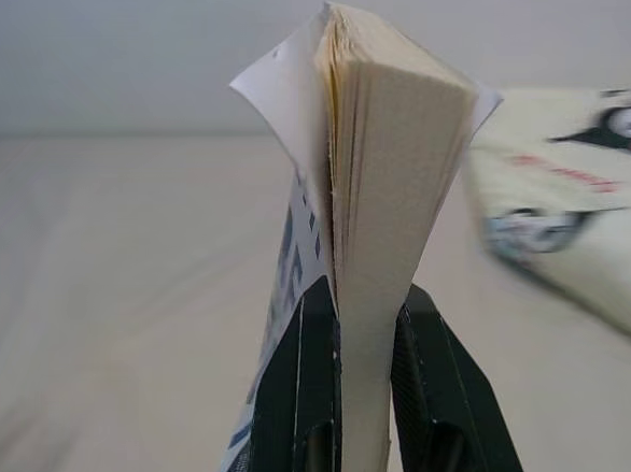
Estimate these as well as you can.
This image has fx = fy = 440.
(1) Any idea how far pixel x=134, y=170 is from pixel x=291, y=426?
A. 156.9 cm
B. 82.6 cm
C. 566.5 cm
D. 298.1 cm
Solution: B
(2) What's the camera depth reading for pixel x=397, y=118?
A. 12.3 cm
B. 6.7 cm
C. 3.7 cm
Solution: B
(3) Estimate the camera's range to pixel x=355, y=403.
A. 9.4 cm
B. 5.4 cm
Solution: A
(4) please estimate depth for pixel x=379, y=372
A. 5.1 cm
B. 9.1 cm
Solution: B
